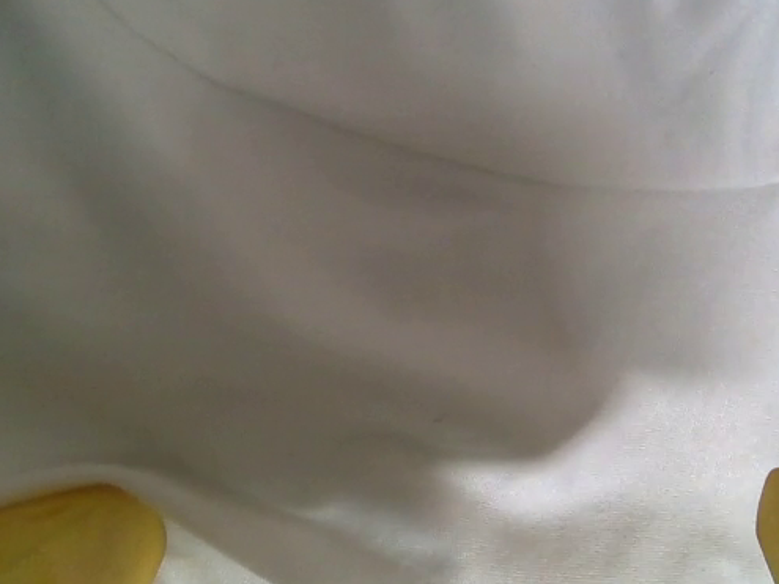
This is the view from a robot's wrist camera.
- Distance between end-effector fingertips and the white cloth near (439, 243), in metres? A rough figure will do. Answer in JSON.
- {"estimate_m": 0.04}
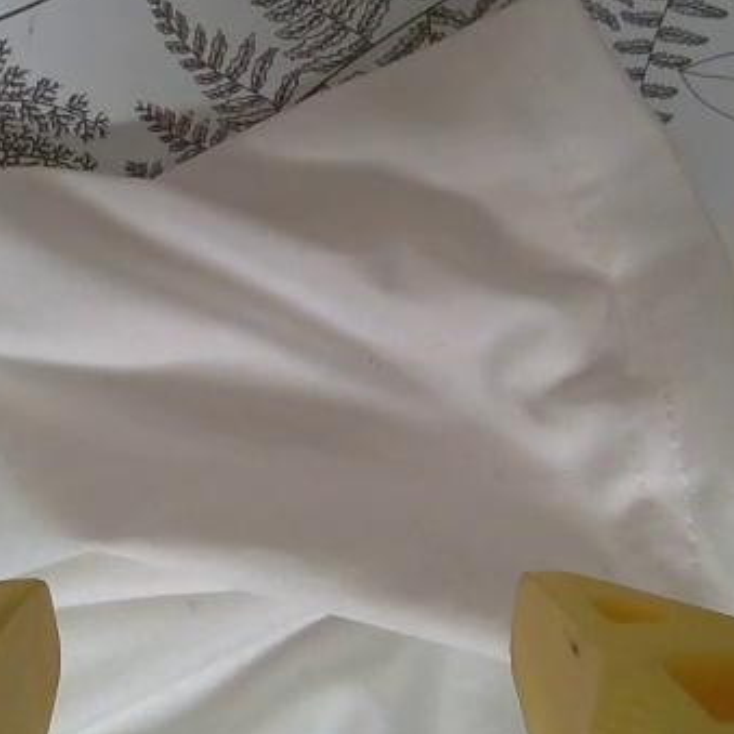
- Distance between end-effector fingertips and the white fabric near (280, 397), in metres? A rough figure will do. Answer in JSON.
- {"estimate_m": 0.07}
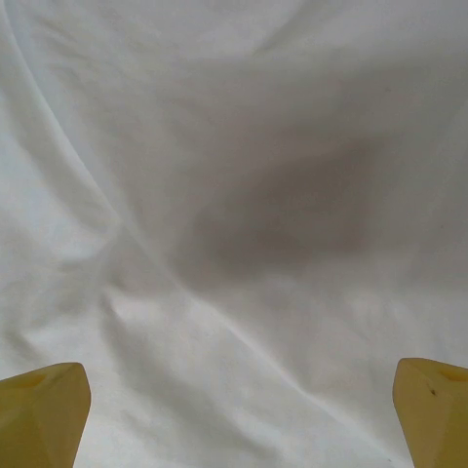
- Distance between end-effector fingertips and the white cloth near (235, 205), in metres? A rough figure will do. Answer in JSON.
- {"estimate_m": 0.10}
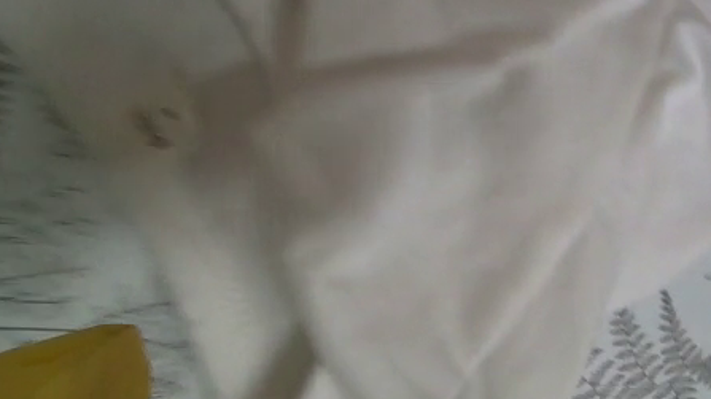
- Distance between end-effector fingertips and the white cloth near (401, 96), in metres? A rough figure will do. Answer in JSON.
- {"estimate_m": 0.11}
